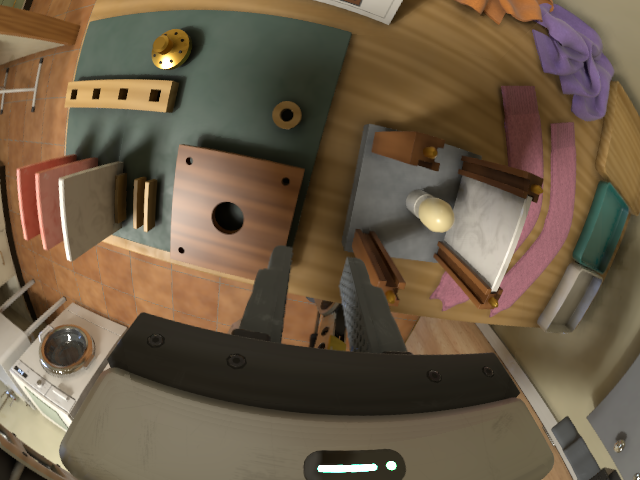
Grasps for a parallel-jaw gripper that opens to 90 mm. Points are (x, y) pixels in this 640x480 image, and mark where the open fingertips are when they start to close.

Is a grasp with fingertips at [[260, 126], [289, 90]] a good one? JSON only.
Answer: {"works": false, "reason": "slips"}

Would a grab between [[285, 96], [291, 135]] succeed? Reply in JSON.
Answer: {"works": true}

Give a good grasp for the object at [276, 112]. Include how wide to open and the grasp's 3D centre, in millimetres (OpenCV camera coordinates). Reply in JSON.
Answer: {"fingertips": [[271, 133], [303, 99]], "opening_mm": 54, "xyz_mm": [-37, -142, 278]}

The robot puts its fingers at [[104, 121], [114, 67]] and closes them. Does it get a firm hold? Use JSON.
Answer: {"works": true}

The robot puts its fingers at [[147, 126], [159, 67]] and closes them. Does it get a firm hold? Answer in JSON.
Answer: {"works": false, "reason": "off_balance"}

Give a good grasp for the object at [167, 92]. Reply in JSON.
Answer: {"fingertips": [[111, 115], [119, 73]]}

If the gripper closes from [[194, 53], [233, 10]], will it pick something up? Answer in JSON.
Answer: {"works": false, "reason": "misses"}

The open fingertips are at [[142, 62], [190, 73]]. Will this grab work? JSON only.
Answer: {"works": false, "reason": "slips"}

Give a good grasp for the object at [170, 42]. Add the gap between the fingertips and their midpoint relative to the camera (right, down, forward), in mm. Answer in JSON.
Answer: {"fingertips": [[149, 66], [196, 34]], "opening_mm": 71, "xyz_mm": [-178, -229, 224]}

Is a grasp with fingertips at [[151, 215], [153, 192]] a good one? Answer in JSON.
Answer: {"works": false, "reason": "too_narrow"}

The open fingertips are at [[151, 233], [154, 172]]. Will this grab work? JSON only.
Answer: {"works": true}

